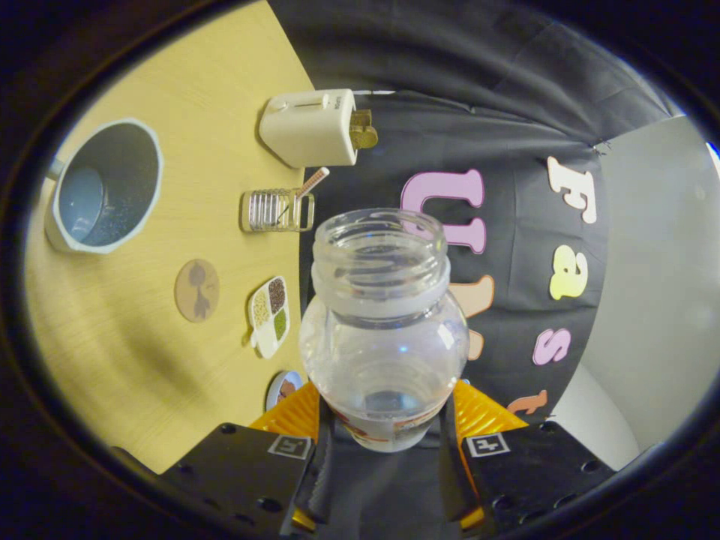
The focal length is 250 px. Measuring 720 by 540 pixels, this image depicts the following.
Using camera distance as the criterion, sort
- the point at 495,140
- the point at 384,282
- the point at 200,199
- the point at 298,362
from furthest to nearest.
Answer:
the point at 495,140 → the point at 298,362 → the point at 200,199 → the point at 384,282

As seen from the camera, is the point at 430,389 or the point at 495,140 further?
the point at 495,140

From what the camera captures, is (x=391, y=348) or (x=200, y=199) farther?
(x=200, y=199)

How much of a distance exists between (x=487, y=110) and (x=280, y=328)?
1128 millimetres

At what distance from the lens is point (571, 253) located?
73.0 centimetres

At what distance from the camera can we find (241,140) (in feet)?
1.02

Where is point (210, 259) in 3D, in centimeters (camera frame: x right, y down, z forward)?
(-20.5, -1.8, 29.2)

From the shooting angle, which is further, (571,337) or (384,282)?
(571,337)

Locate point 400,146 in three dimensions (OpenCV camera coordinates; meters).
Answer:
(0.128, -0.497, 0.752)

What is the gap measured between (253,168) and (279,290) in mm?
272

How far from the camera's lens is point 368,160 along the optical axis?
0.76 metres

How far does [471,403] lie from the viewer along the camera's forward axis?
89 millimetres

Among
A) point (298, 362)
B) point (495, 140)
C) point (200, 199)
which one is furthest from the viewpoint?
point (495, 140)

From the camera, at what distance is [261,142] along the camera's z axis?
36.6cm

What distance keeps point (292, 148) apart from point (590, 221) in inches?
47.04

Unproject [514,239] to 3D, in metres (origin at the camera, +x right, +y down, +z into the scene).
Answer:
(0.542, -0.131, 0.741)

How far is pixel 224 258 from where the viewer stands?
1.061ft

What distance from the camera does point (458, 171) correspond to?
747 mm

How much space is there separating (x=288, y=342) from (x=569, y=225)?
1.12m

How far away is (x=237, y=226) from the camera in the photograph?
0.35m

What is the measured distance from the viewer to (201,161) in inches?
9.45

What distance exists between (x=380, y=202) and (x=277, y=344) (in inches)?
22.63

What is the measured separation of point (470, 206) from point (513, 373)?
0.78 metres
